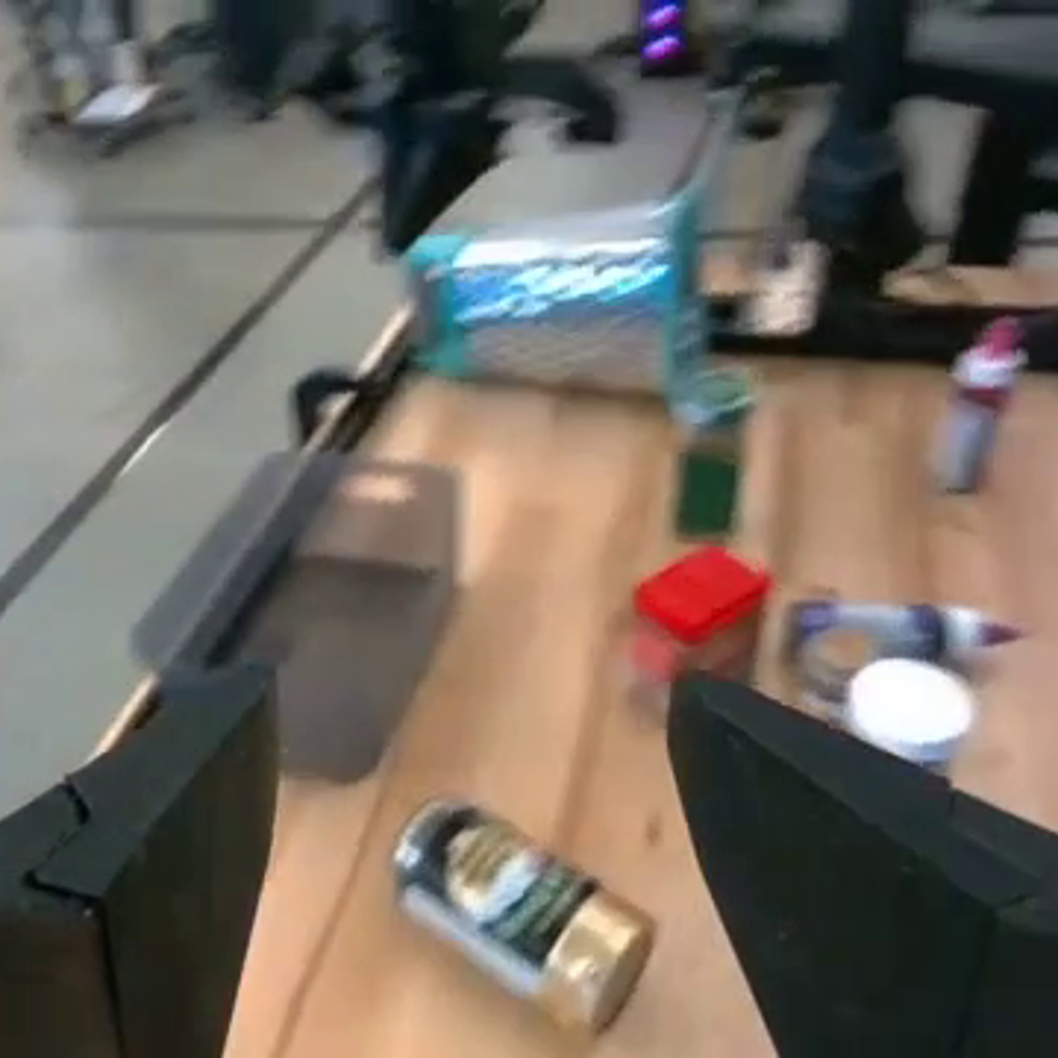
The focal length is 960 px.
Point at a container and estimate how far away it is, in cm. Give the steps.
Location: (548, 936)
Edge pixels: (400, 834), (633, 989)
Span in pixels = sqrt((633 - 400)^2 + (989 - 834)^2) = 280 px
Actual span: about 11.0 cm
Depth = focal length * actual span / span in pixels = 960 * 11.0 / 280 = 37.7 cm
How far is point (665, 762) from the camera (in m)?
0.47
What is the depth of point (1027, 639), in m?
0.51
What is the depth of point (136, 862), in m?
0.06
